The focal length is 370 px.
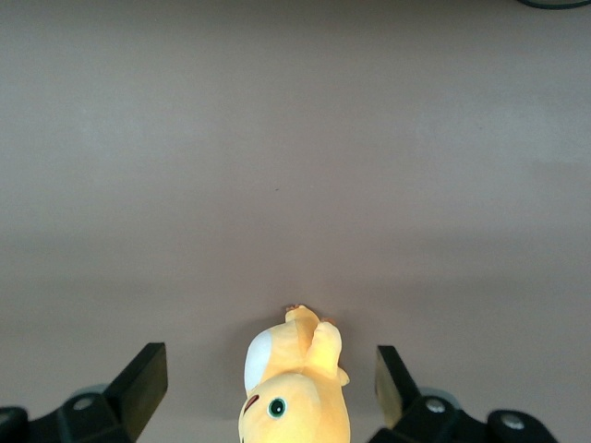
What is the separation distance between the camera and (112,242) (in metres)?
0.546

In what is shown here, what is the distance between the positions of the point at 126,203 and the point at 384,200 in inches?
14.76

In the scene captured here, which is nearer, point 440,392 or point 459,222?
point 459,222

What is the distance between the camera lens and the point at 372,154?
1.706 feet

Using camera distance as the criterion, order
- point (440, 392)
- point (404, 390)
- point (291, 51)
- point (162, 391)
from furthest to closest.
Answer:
point (440, 392), point (291, 51), point (162, 391), point (404, 390)

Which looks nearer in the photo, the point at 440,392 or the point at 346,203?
the point at 346,203

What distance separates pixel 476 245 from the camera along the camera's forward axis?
0.534m

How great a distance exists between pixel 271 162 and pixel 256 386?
0.305m

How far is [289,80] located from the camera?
51.0 centimetres

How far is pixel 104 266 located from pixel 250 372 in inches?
10.62

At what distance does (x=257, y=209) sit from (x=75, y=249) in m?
0.280

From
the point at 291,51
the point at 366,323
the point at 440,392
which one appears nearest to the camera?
the point at 291,51

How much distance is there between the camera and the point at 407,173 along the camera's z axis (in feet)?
1.712

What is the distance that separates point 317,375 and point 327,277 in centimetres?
14.7

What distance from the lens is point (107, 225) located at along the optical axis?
54.4 centimetres

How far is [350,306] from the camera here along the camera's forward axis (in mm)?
546

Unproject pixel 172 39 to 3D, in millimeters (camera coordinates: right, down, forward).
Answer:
(-177, -247, 507)

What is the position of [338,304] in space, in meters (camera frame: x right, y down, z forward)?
(0.055, 0.127, 0.546)

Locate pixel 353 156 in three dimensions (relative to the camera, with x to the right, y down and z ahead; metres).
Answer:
(0.074, -0.089, 0.520)

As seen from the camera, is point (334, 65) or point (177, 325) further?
point (177, 325)

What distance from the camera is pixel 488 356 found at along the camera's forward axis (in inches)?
21.96

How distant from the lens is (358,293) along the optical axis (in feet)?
1.784

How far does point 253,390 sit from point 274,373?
4.2cm
